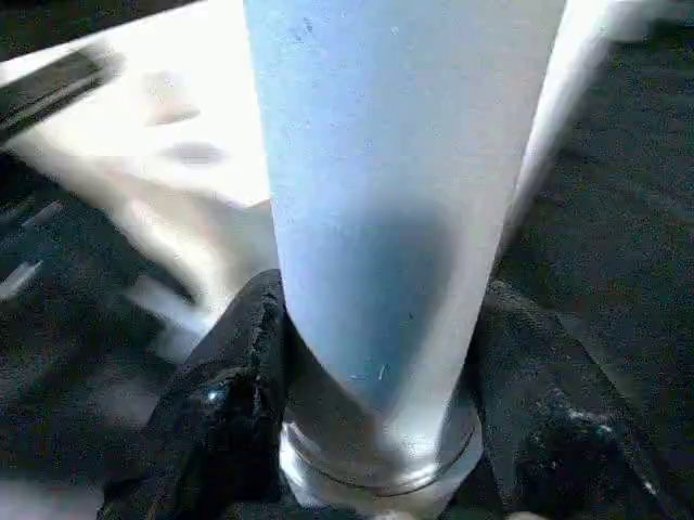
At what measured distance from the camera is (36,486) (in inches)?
5.80

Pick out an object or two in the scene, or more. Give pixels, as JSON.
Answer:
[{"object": "leg", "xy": [400, 163]}]

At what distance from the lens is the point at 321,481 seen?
0.097 metres

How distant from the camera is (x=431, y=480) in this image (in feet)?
0.304

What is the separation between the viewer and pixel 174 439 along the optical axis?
5.9cm
